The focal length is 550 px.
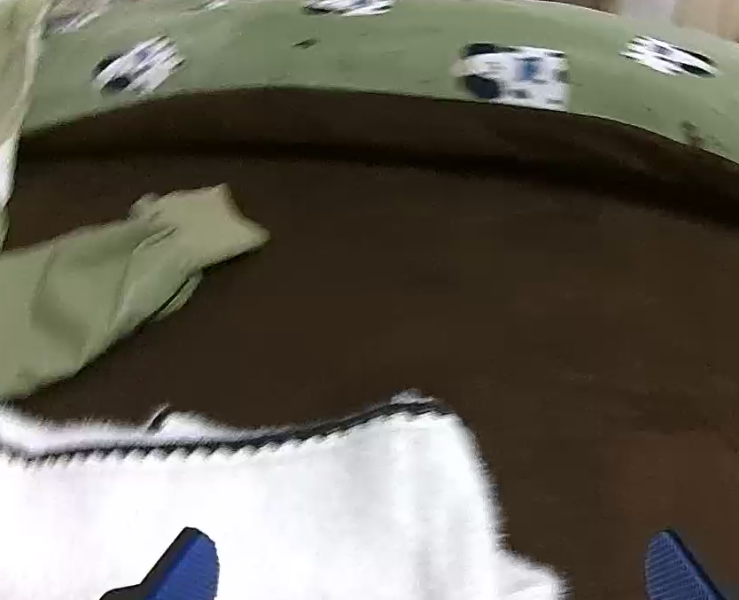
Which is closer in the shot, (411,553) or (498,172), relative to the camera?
(411,553)

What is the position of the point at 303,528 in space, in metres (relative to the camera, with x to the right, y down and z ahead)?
(-0.029, 0.094, 0.212)

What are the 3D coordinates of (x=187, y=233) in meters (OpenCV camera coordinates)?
(-0.129, -0.050, 0.373)

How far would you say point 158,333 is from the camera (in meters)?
0.333

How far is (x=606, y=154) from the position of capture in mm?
438

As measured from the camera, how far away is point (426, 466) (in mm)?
220

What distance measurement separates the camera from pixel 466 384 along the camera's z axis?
0.299 m

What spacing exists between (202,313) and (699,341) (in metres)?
0.336

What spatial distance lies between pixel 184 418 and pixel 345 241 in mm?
187

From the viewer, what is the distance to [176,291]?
349mm

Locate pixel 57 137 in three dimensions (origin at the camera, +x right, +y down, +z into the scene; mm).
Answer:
(-367, -201, 548)

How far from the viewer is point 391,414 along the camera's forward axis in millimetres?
241

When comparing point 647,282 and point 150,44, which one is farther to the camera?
point 150,44

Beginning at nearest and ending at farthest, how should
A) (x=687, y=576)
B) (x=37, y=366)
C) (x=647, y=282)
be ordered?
(x=687, y=576) < (x=37, y=366) < (x=647, y=282)

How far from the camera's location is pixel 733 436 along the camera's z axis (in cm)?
26.1

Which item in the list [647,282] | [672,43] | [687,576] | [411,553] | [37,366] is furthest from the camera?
[672,43]

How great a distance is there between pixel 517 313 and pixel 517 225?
11.0cm

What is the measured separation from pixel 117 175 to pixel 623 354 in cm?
49.9

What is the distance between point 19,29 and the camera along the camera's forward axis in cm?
49.1

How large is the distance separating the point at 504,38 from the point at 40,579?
540 millimetres

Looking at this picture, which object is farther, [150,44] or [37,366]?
[150,44]

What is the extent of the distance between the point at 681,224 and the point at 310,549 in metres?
0.430

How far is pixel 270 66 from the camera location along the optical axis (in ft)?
1.593
